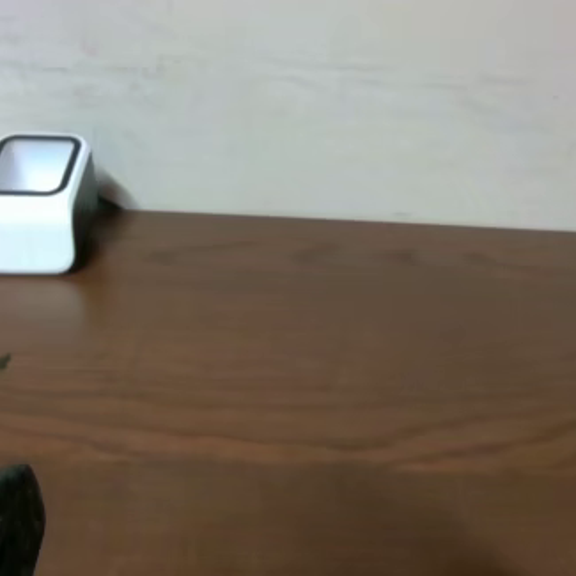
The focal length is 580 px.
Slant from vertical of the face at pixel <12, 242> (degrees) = 0°
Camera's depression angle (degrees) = 31°
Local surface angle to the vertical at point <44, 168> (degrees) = 66°
